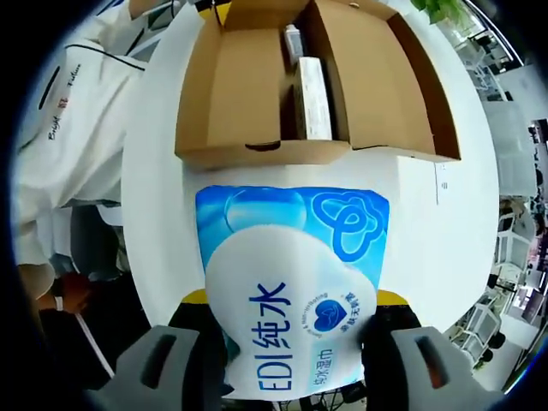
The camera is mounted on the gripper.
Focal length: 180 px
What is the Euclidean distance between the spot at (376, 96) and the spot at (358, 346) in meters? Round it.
The spot at (376, 96) and the spot at (358, 346) sit about 0.22 m from each other.

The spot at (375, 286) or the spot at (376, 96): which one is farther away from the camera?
For the spot at (375, 286) versus the spot at (376, 96), the deeper object is the spot at (376, 96).

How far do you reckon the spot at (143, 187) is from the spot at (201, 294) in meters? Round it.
Measured point to point, the spot at (143, 187) and the spot at (201, 294) are 0.21 m apart.

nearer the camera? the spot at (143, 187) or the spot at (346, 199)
Comparing the spot at (143, 187) with the spot at (346, 199), the nearer to the camera is the spot at (346, 199).

